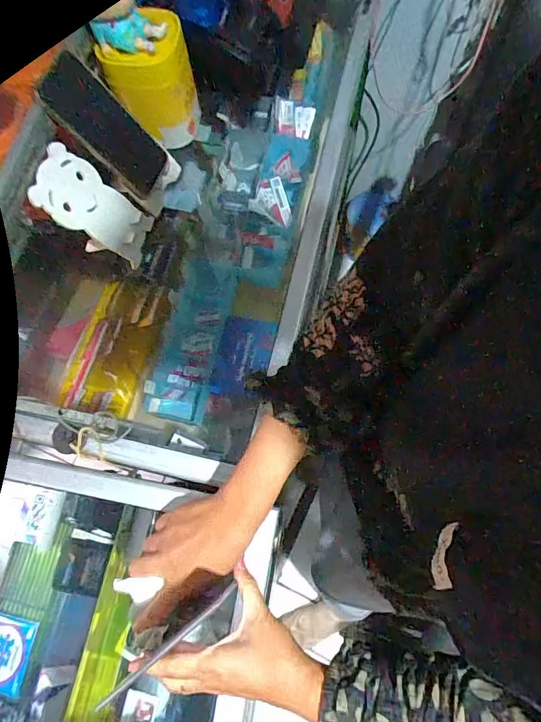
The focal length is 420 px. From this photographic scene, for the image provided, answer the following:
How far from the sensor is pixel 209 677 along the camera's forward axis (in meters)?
0.371

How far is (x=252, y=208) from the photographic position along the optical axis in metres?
0.740

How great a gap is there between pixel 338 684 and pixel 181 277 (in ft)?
1.915

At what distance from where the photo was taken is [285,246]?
29.24 inches

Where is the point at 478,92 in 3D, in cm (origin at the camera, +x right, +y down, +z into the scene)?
(44.0, -56.9, 88.9)

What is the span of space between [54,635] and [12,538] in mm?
187

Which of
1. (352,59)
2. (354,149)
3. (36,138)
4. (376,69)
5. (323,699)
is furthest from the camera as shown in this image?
(354,149)

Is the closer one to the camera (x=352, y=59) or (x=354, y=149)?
(x=352, y=59)

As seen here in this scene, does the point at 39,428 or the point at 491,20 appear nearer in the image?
the point at 39,428

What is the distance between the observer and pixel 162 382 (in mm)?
686

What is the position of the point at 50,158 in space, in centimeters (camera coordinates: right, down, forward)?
(-25.9, -23.9, 49.4)

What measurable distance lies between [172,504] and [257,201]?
1.713ft

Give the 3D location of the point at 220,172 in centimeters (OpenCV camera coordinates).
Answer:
(-9.0, -33.5, 74.7)

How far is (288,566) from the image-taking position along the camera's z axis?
1228mm

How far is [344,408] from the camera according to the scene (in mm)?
372

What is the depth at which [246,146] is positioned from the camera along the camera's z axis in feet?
2.625

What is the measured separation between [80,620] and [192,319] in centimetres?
57.6

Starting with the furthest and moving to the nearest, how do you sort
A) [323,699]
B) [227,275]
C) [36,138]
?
[227,275]
[36,138]
[323,699]

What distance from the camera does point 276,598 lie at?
1.222 metres

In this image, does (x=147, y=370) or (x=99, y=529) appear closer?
(x=99, y=529)

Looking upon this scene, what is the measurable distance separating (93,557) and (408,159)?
4.445 feet

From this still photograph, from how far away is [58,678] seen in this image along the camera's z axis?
66.9cm

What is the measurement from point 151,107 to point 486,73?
2.305 feet
